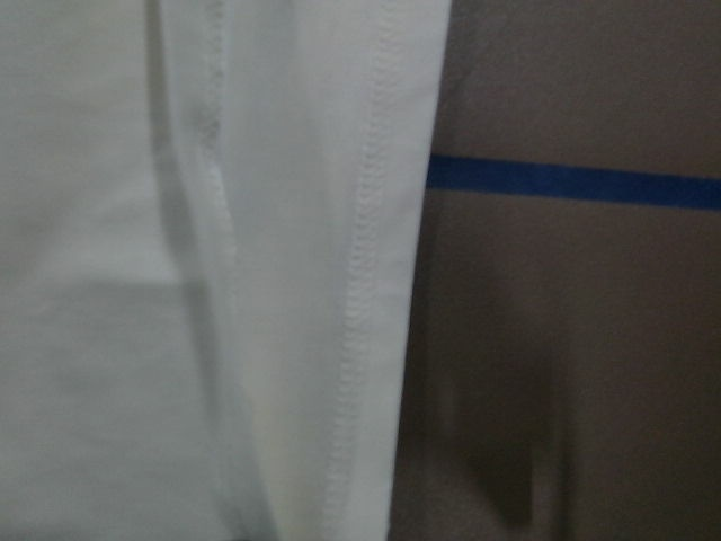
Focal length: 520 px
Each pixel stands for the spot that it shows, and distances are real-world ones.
The direct distance between the spot at column 290, row 417 and the spot at column 393, row 479 works out to 4 cm.
The direct distance between the spot at column 33, row 431 and the spot at column 91, row 47 works out to 10 cm.
The direct distance between the spot at column 204, row 136 and the spot at column 338, row 17 works out to 5 cm.
The depth of the spot at column 204, row 136 is 14 cm.
